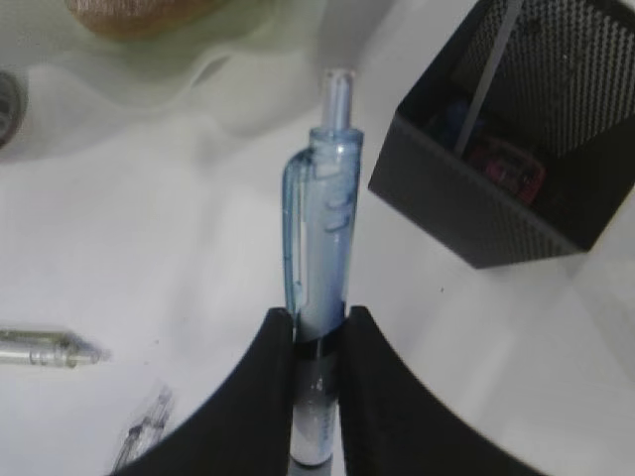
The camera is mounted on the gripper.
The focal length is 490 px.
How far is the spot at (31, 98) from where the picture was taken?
Roughly 266 mm

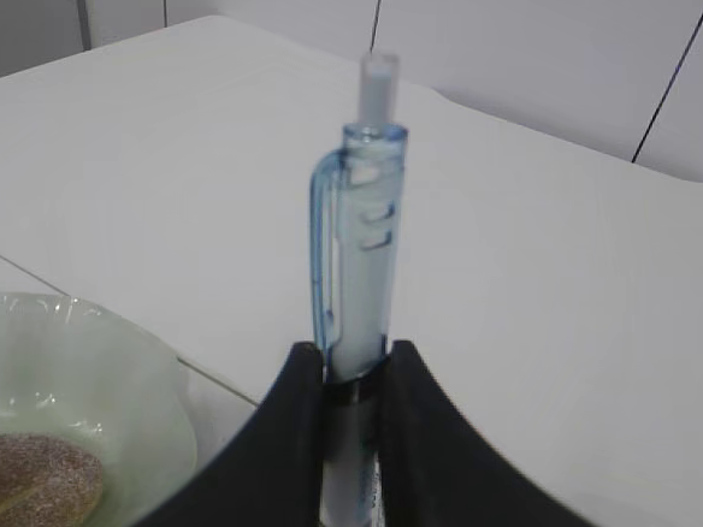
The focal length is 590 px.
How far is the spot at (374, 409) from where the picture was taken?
Roughly 113 mm

